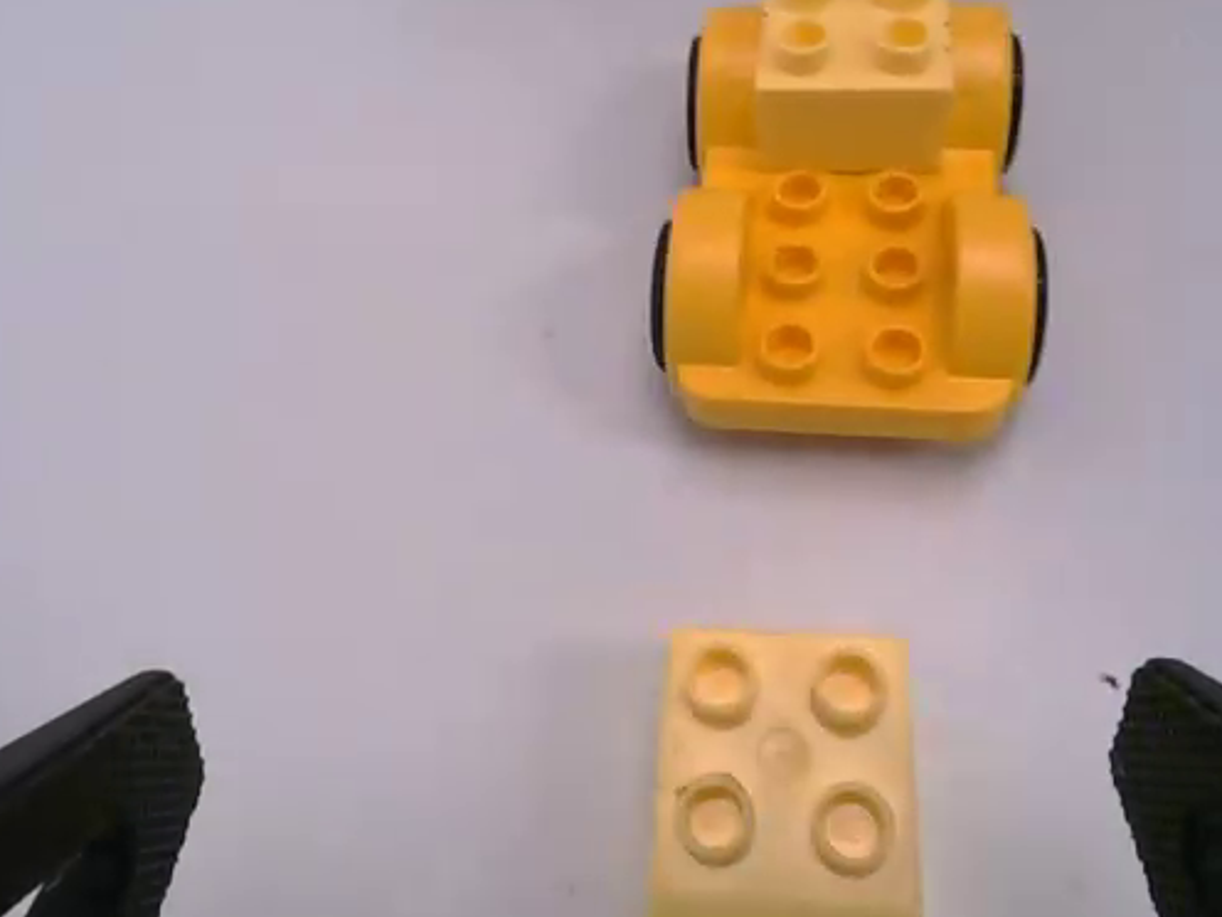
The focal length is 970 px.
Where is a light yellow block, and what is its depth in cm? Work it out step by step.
Position in the image: (784, 782)
Opposite edges: (656, 792), (912, 792)
Span in pixels = 912 - 656 = 256 px
Real span ≈ 3.1 cm
Depth = focal length * real span / span in pixels = 970 * 3.1 / 256 = 11.7 cm
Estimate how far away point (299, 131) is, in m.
0.220
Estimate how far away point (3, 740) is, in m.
0.151
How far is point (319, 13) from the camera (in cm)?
24.3
